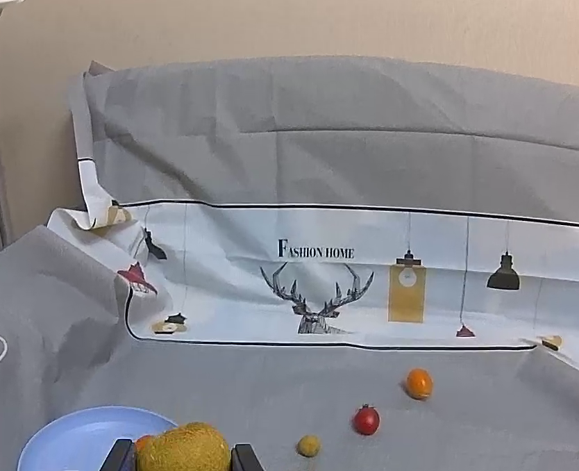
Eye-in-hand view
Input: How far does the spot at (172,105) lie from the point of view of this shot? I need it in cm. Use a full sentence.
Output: The estimated depth of the spot at (172,105) from the camera is 86.7 centimetres.
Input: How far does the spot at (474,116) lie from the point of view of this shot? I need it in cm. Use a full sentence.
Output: The estimated depth of the spot at (474,116) from the camera is 79.0 centimetres.
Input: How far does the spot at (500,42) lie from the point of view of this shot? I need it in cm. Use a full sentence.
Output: The estimated depth of the spot at (500,42) from the camera is 89.7 centimetres.
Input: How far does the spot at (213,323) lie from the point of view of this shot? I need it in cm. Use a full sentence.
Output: The estimated depth of the spot at (213,323) from the camera is 83.6 centimetres.
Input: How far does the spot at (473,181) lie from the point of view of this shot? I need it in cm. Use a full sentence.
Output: The estimated depth of the spot at (473,181) from the camera is 79.5 centimetres.
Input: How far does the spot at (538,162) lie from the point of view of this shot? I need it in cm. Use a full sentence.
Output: The estimated depth of the spot at (538,162) from the camera is 77.5 centimetres.
